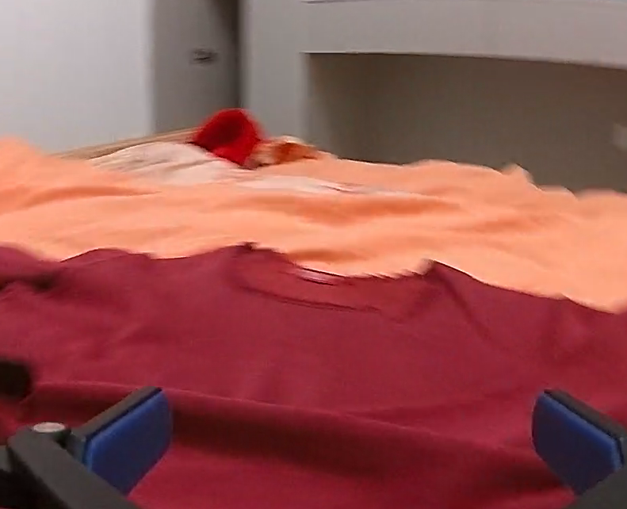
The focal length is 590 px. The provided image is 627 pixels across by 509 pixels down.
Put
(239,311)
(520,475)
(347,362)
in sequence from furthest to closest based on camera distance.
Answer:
(239,311), (347,362), (520,475)

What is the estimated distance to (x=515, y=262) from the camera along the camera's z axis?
1.595 feet

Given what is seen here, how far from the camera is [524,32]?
5.294 feet

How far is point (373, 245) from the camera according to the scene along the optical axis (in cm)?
52.5

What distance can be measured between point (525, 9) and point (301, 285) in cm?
151.6

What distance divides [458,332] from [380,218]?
0.280m

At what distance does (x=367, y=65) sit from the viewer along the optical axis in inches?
93.30

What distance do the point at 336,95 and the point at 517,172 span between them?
116.8 cm

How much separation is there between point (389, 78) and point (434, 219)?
1.925 m

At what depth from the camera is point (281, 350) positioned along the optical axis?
1.132ft

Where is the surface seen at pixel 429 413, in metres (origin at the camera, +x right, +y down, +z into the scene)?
(0.054, 0.075, 0.269)

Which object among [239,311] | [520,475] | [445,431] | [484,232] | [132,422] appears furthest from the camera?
[484,232]

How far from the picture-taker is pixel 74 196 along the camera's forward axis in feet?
2.408

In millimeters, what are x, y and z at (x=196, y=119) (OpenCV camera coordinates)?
(-493, -565, 2401)

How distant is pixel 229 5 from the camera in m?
2.393

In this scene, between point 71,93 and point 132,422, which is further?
point 71,93

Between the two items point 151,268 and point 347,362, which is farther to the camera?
point 151,268

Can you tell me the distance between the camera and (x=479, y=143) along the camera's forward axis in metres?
2.277

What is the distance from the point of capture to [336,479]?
21.4 cm

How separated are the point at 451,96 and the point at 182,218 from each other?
1890mm

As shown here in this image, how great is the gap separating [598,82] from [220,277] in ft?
6.549

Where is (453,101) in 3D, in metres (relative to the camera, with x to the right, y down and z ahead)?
(0.560, -0.620, 2.288)

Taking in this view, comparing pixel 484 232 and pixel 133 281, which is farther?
pixel 484 232
